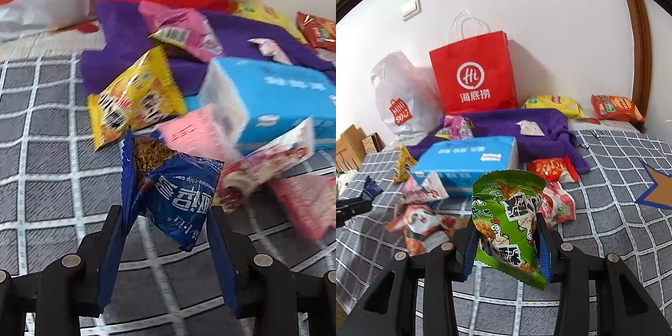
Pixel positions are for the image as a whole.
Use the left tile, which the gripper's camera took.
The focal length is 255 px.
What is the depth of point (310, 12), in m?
0.55
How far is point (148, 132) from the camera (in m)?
0.23
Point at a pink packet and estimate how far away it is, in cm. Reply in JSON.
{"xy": [195, 134], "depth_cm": 20.0}
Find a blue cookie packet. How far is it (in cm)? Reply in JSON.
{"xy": [175, 192], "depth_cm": 11.5}
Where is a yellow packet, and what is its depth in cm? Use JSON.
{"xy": [138, 97], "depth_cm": 19.8}
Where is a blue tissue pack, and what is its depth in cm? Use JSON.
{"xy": [278, 101], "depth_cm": 19.5}
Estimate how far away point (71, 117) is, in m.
0.22
